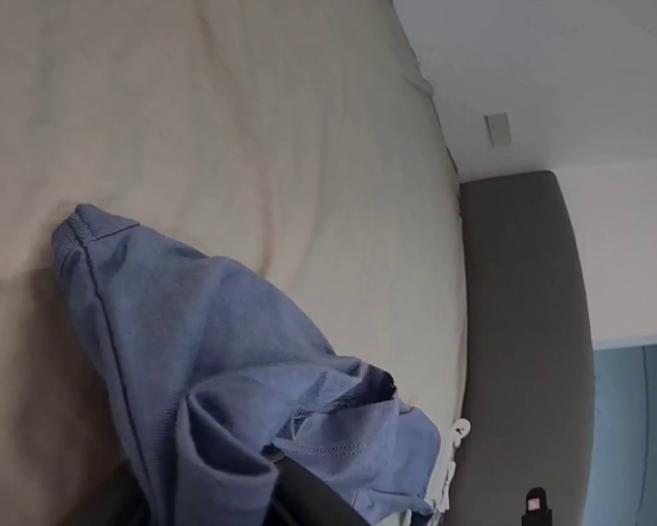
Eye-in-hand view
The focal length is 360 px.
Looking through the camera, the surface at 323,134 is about 315 mm away.
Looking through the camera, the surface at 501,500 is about 945 mm away.
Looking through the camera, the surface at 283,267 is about 235 mm away.
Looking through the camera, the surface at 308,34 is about 327 mm away.
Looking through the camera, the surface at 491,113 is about 1391 mm away.
